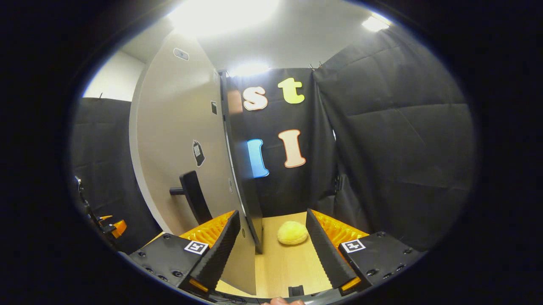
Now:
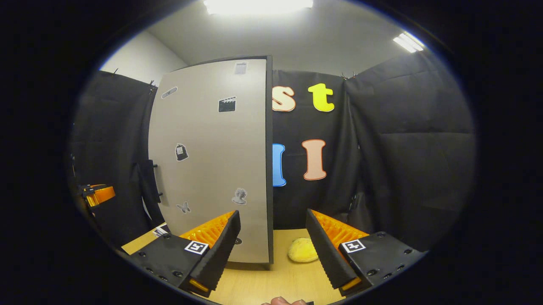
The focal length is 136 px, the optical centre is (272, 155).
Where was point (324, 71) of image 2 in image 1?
[293, 65]
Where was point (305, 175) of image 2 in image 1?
[285, 163]
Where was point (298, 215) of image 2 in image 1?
[284, 201]
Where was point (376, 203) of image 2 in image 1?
[357, 182]
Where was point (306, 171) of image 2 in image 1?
[286, 160]
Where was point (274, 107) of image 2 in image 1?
[248, 107]
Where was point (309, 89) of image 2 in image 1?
[278, 85]
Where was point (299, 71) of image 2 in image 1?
[268, 69]
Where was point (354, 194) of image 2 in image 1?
[337, 176]
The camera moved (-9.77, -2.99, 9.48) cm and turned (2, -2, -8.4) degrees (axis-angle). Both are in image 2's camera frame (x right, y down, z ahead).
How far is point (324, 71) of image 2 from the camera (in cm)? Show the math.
Same point in image 1: (293, 65)
Lens distortion: too large to triangulate
Depth ≈ 89.7 cm
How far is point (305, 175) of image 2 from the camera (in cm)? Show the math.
Same point in image 1: (285, 163)
Lens distortion: small
With the camera's turn undone = (285, 163) rotated by (-2, 2, 8.4) degrees = (288, 170)
Disparity in x = 288 − 305 = -17 px
Pixels from centre = 288 − 272 = 16 px
Depth = (focal length × move right − pixels from centre × move ahead) ÷ disparity = (136 × (-9.77) − 16 × 9.48) ÷ (-17) = (-1328.72 − 151.68) ÷ (-17) = -1480.4 ÷ (-17) = 87.1 cm
